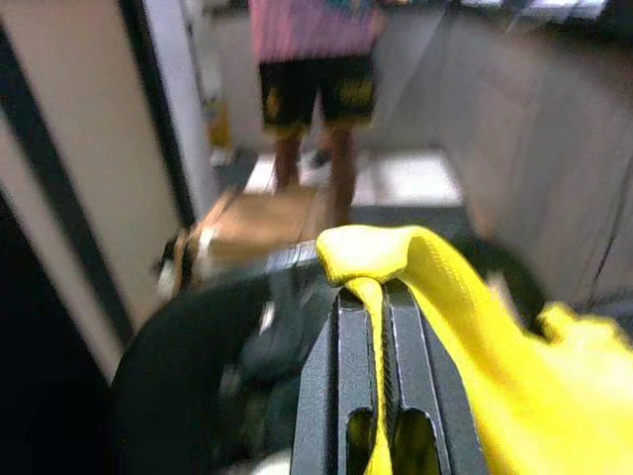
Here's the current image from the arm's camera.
Compute the norm of the vector from pixel (193, 224) to pixel (121, 281).
A) 0.265 m B) 0.451 m
A) 0.265 m
Which is the more distant of pixel (65, 238) and pixel (121, 281)?
A) pixel (65, 238) B) pixel (121, 281)
B) pixel (121, 281)
In terms of depth, which comes first from the camera: pixel (406, 238) or pixel (270, 85)?
A) pixel (406, 238) B) pixel (270, 85)
A) pixel (406, 238)
Compared with pixel (414, 302), is pixel (193, 224) closer to the camera?
A) No B) Yes
A) No
Checking: how far is pixel (300, 232) from my camera right now?
A) 0.889 m B) 2.459 m C) 1.478 m
A) 0.889 m
What is the direct line distance between pixel (300, 232) and pixel (65, 238)?
A) 0.436 m B) 0.249 m C) 1.341 m D) 0.765 m
A) 0.436 m
What distance separates pixel (414, 302) from pixel (406, 238)?
A) 0.031 m B) 0.021 m
B) 0.021 m
